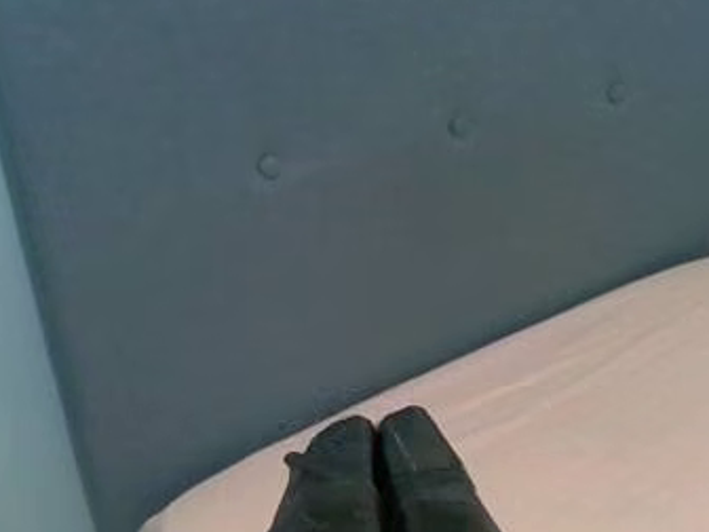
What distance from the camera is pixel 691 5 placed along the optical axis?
3.250 ft

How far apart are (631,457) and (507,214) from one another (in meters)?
0.291

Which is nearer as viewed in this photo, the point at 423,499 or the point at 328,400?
the point at 423,499

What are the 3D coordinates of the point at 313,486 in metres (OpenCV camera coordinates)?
(-0.004, 0.022, 0.083)

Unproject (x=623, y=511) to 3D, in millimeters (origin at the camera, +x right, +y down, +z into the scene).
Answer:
(224, 206, 725)

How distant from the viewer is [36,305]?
806 millimetres

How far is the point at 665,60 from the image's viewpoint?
3.272 ft

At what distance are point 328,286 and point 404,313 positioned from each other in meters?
0.102

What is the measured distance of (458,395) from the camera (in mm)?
880

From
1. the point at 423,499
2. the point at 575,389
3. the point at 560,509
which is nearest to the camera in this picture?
the point at 423,499

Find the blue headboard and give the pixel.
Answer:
(406, 123)

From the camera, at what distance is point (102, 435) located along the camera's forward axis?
0.783 m

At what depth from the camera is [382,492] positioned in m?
0.085

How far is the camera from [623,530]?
0.704m

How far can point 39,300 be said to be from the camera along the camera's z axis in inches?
30.43

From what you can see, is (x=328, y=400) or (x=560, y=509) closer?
(x=560, y=509)

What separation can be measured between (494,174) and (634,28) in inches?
8.47

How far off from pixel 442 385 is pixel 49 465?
0.423m
